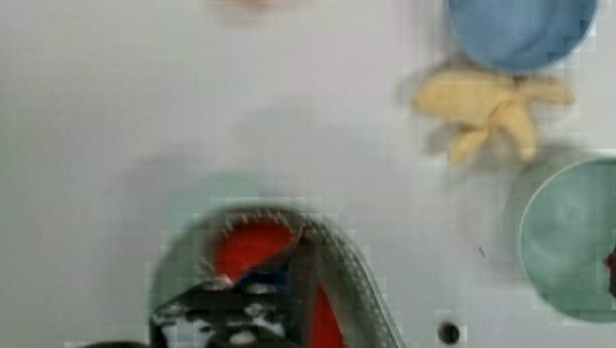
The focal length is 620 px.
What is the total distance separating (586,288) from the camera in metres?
0.471

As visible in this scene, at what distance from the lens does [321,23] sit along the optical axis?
499 mm

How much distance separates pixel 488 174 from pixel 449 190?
34 millimetres

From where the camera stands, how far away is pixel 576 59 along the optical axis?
1.595 ft

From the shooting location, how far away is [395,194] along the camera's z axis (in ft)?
1.633

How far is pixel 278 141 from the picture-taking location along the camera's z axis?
19.55 inches

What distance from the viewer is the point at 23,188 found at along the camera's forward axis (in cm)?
49.6

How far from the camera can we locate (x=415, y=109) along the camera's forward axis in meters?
0.496

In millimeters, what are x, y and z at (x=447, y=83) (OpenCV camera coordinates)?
(109, -70, 473)

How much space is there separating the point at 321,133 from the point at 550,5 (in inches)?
8.11

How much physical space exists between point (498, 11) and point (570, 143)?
0.122 metres

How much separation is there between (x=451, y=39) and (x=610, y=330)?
0.877 feet

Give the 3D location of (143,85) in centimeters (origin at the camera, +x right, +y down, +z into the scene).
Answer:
(-13.0, -7.1, 49.7)

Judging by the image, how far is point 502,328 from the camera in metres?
0.494

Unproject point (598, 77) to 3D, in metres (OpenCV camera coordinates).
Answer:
(0.234, -0.078, 0.487)

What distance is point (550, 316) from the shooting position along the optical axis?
0.495m

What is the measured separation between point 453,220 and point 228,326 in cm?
40.9

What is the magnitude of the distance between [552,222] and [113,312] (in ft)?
1.152
